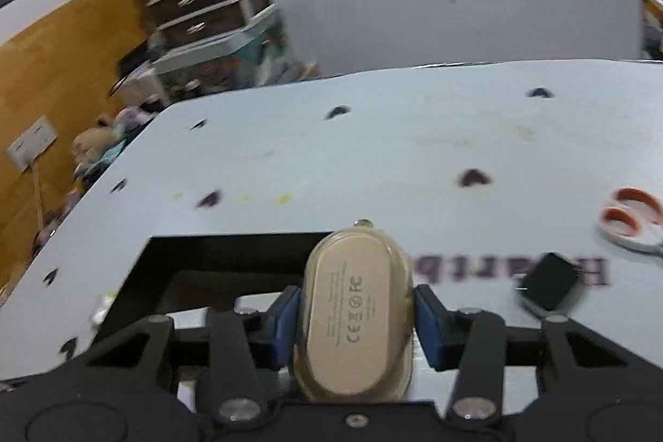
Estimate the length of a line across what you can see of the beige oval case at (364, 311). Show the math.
Physical size ≈ 3.7 cm
Endpoints: (299, 311), (412, 311)
Size in the image = 412 − 299 = 113 px
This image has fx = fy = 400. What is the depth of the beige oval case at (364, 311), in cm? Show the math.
Distance from the camera = focal length × physical size ÷ size in the image = 400 × 3.7 ÷ 113 = 13.1 cm
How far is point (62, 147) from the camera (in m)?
0.99
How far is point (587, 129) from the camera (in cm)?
36.9
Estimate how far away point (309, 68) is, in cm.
129.8
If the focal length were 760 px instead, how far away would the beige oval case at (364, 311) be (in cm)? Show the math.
Distance from the camera = focal length × physical size ÷ size in the image = 760 × 3.7 ÷ 113 = 24.9 cm
